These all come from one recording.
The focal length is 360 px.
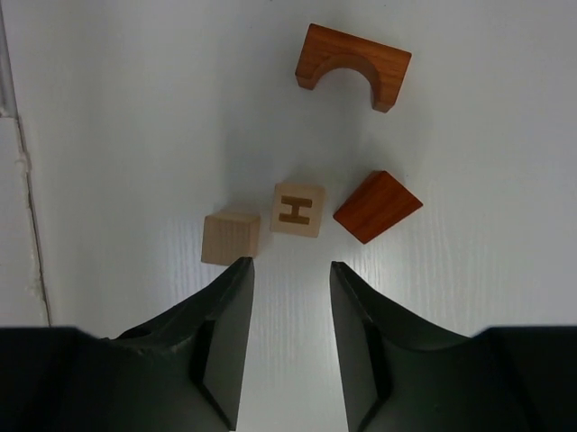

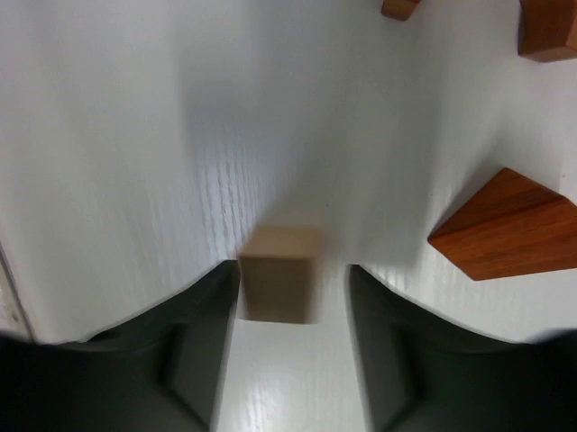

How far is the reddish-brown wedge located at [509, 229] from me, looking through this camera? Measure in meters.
That's 0.117 meters.
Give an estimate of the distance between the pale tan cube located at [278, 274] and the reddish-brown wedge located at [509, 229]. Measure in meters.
~0.081 meters
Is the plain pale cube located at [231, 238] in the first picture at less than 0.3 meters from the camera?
Yes.
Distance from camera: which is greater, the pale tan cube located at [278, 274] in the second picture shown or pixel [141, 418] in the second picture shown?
That's the pale tan cube located at [278, 274] in the second picture shown.
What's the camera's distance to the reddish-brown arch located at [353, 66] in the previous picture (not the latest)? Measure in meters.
It's 0.216 meters away.
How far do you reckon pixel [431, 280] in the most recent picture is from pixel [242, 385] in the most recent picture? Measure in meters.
0.116 meters
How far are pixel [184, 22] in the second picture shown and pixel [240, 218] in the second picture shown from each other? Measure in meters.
roughly 0.080 meters
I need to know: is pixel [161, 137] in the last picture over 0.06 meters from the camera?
Yes.
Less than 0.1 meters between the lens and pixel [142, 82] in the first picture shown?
No.
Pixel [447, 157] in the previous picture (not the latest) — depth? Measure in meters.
Roughly 0.225 meters from the viewpoint.
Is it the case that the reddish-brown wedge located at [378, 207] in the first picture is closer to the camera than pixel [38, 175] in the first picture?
Yes.
